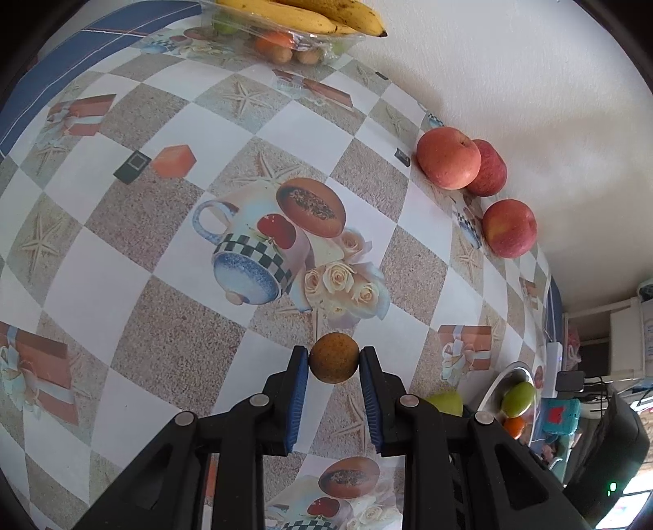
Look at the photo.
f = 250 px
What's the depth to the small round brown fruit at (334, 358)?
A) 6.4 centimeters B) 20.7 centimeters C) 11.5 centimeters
C) 11.5 centimeters
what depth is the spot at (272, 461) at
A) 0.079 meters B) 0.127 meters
B) 0.127 meters
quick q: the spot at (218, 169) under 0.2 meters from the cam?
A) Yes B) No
A) Yes
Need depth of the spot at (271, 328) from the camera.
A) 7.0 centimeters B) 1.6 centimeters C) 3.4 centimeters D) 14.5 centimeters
D) 14.5 centimeters
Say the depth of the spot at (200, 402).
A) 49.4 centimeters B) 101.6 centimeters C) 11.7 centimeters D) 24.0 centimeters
C) 11.7 centimeters
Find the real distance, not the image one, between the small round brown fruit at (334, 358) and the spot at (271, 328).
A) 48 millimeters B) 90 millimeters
A) 48 millimeters
